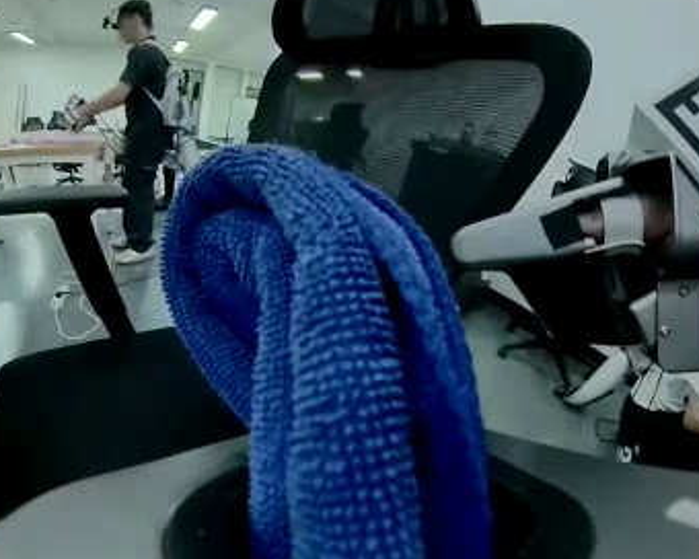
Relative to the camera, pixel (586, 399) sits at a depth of 1.2 meters.
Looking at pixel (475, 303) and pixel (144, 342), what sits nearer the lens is pixel (144, 342).
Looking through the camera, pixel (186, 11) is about 3.0 meters away.
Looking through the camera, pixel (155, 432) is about 0.4 meters away.
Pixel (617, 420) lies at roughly 1.2 meters from the camera.
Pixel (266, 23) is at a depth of 3.5 meters.
